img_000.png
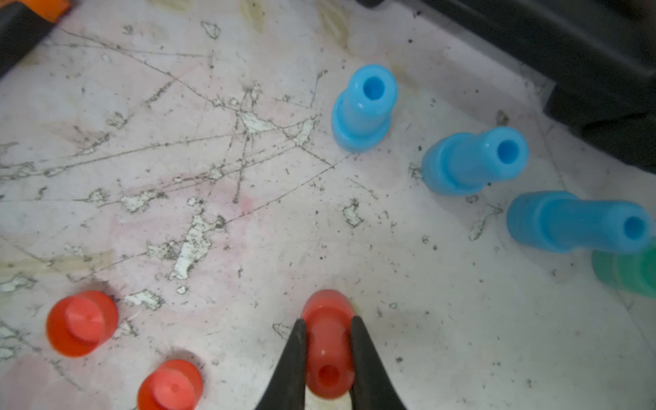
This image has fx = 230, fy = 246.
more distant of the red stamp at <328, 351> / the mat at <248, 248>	The mat
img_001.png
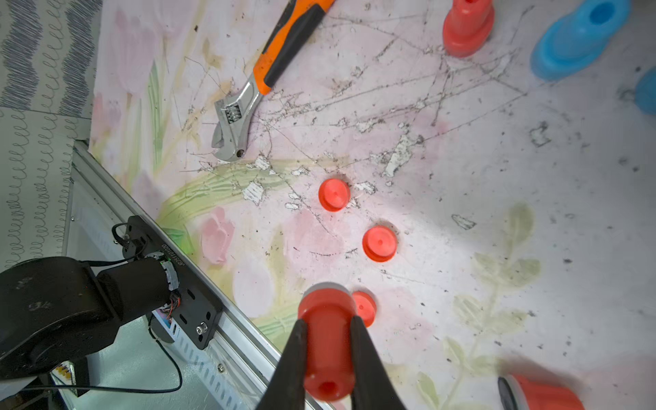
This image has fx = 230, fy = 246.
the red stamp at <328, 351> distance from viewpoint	0.078m
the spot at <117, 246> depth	0.372m
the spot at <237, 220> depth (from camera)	0.251m
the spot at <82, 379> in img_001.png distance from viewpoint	0.457m
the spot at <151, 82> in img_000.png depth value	0.114m
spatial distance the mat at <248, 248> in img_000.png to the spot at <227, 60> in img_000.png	0.088m
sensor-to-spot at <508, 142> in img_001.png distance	0.142m
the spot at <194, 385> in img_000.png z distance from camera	0.107m
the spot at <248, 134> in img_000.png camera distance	0.114m
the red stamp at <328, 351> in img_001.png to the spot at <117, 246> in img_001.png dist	0.449m
